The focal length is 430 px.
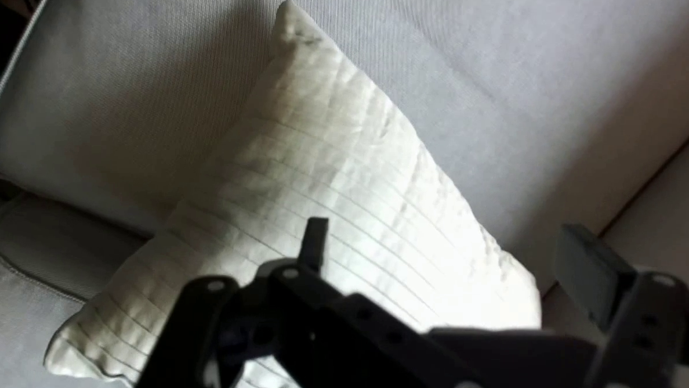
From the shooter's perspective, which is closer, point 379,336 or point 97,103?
point 379,336

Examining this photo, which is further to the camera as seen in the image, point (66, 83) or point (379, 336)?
point (66, 83)

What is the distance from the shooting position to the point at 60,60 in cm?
32.1

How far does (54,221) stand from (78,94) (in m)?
0.11

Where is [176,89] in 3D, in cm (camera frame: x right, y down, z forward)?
(-13.4, -8.3, 34.3)

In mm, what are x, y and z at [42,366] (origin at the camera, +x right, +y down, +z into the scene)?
(-237, 136, 340)

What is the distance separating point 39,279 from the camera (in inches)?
12.71

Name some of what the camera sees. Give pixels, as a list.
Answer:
- striped pillow (351, 184)

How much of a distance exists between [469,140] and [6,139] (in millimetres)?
389

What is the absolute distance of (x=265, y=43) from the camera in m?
0.34

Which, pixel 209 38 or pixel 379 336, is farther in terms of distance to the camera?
pixel 209 38

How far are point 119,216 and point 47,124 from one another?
89 mm

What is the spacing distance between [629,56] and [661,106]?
0.243 ft

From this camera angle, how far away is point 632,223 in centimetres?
46.7

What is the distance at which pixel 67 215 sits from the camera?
36.5 centimetres

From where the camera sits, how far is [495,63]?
389 millimetres

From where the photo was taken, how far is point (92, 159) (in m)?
0.35

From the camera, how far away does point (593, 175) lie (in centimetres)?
45.5
